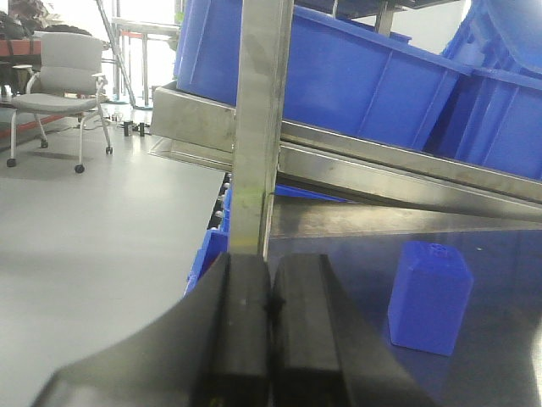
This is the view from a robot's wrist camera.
Prompt: Which sits in front relative to the camera, the grey office chair or the point at (343, 360)?
Response: Checking the grey office chair against the point at (343, 360), the one with less depth is the point at (343, 360).

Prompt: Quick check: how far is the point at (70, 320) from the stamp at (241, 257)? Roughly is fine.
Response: I can't tell, because I don't see any stamp.

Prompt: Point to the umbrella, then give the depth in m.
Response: I can't see the umbrella here.

